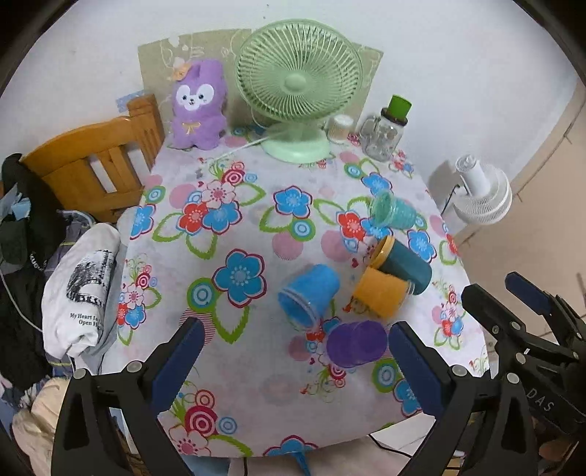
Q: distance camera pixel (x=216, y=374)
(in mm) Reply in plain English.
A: Maybe 273 mm.
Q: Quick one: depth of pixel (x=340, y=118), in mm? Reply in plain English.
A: Somewhere near 502 mm.
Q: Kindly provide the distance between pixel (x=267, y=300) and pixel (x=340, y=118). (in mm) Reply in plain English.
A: They're about 486 mm apart.
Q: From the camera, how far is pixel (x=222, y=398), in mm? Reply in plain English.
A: Somewhere near 258 mm.
